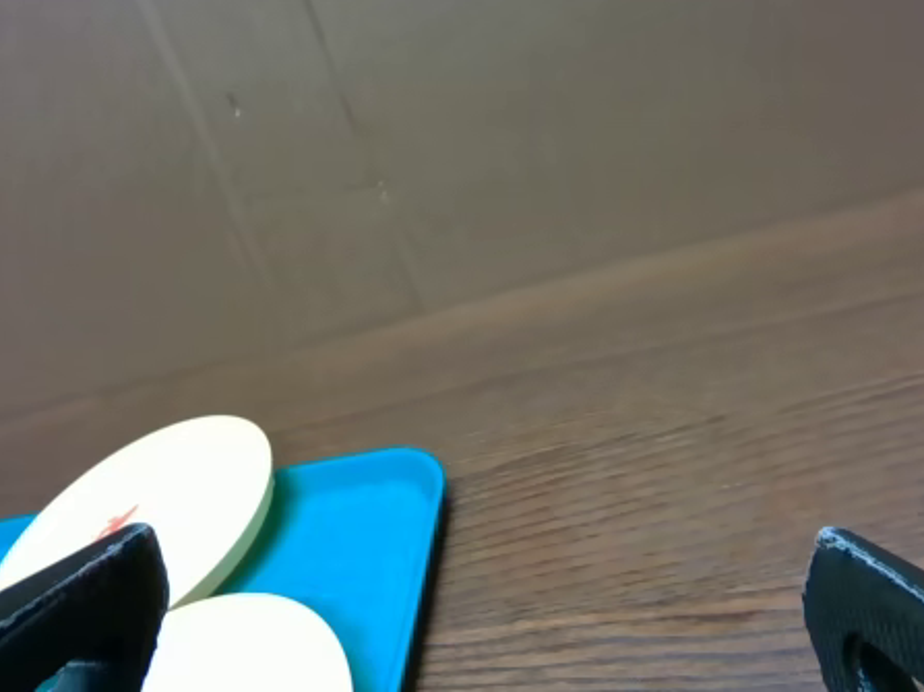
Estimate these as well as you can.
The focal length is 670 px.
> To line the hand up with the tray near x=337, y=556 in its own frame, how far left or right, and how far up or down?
8.3 cm to the left, then 21.0 cm down
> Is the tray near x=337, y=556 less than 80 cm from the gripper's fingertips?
yes
